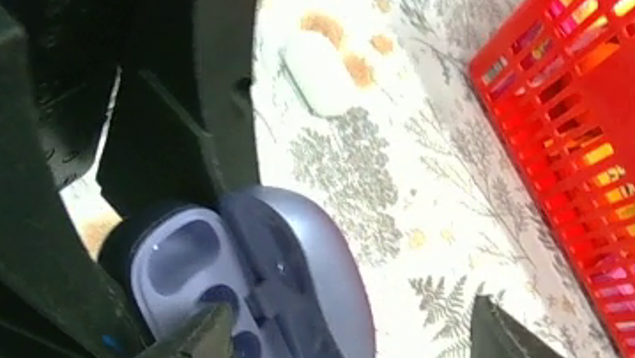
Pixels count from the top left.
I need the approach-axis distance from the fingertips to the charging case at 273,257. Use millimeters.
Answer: About 14 millimeters.
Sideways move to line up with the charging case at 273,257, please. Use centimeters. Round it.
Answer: Left: 2 centimeters.
